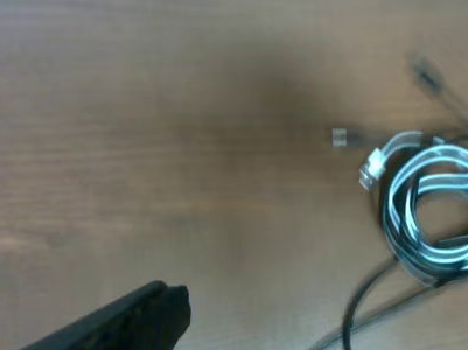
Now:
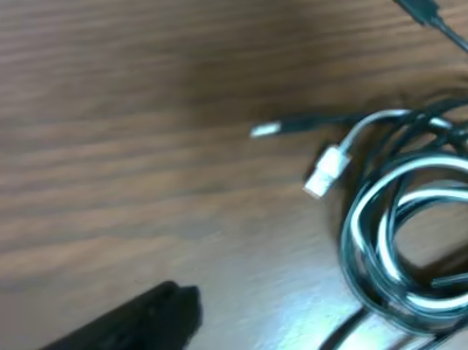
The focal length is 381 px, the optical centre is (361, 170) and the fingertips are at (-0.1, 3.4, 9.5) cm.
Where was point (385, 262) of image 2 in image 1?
[410, 223]
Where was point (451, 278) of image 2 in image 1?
[451, 239]
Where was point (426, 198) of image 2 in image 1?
[434, 187]
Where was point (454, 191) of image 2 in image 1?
[451, 177]
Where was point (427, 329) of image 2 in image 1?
[433, 274]
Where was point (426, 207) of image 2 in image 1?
[434, 196]
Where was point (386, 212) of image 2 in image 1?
[411, 188]
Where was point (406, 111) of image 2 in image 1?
[419, 132]
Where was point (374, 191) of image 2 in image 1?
[402, 176]
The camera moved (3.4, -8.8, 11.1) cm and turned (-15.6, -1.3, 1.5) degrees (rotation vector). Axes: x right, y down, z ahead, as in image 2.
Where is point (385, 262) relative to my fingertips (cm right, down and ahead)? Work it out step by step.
In image 1: (410, 223)
Lens distortion: small
With the camera's turn undone = (410, 223) rotated by (15.6, 1.3, -1.5) degrees = (419, 117)
Parallax in y = 117 − 262 = -145 px
Pixels from centre = 117 − 170 = -53 px
Depth = (focal length × move down − pixels from centre × move ahead) / parallax = (381 × (-8.8) − (-53) × 11.1) / (-145) = (-3352.8 − (-588.3)) / (-145) = -2764.5 / (-145) = 19.1 cm
Right of the camera = (x − centre x) × depth / focal length = (385 − 361) × 19.1 / 381 = 1.2 cm
Down from the camera = (y − centre y) × depth / focal length = (262 − 170) × 19.1 / 381 = 4.6 cm
Offset = (right, down, depth) − fingertips = (1.2, 4.6, 19.1) − (-0.1, 3.4, 9.5) = (1.3, 1.2, 9.6) cm
Would closing now pinch that exact spot? no
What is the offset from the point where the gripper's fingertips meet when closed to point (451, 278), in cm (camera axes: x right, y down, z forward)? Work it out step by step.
In image 1: (451, 239)
Lens distortion: small
With the camera's turn undone = (451, 239) rotated by (15.6, 1.3, -1.5) degrees = (460, 132)
Parallax in y = 132 − 278 = -146 px
Pixels from centre = 132 − 170 = -38 px
Depth = (focal length × move down − pixels from centre × move ahead) / parallax = (381 × (-8.8) − (-38) × 11.1) / (-146) = (-3352.8 − (-421.8)) / (-146) = -2931 / (-146) = 20.1 cm
Right of the camera = (x − centre x) × depth / focal length = (451 − 361) × 20.1 / 381 = 4.7 cm
Down from the camera = (y − centre y) × depth / focal length = (278 − 170) × 20.1 / 381 = 5.7 cm
Offset = (right, down, depth) − fingertips = (4.7, 5.7, 20.1) − (-0.1, 3.4, 9.5) = (4.8, 2.3, 10.6) cm
Would closing now pinch that exact spot? no
